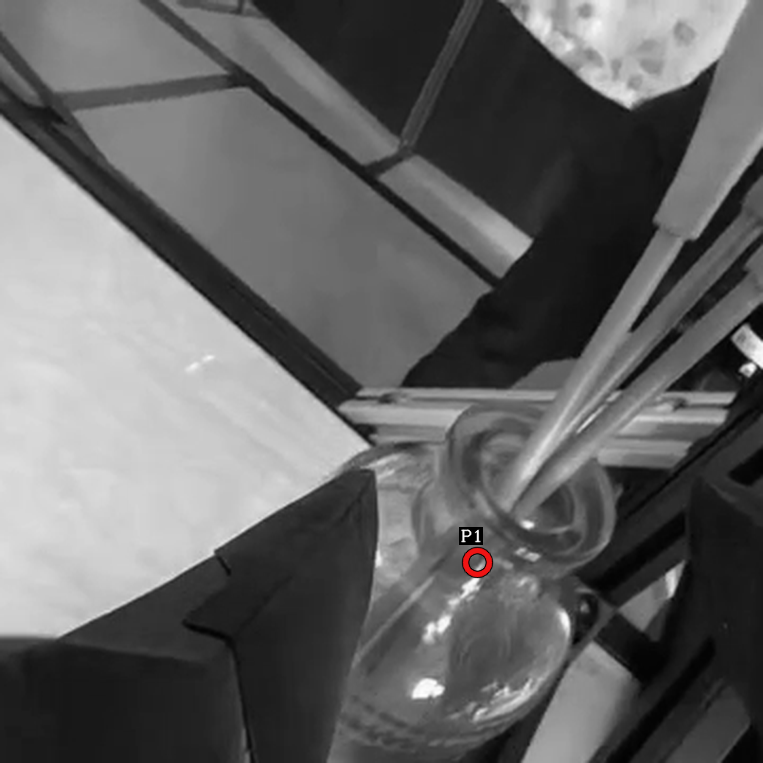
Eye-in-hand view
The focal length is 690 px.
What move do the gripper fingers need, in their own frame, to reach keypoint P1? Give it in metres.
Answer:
0.011 m left, 0.011 m down, 0.001 m forward
